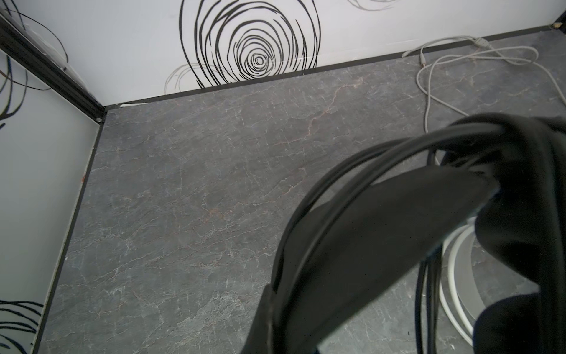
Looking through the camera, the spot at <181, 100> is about 47.5 centimeters away.
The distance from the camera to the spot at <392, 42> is 48.7 centimeters.
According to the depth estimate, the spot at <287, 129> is 41.5 centimeters from the camera.
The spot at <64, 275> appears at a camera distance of 33.2 centimeters.
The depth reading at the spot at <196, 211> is 35.9 centimeters.
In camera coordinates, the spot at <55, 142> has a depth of 42.0 centimeters.
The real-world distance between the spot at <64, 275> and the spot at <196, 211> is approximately 23.6 centimeters.
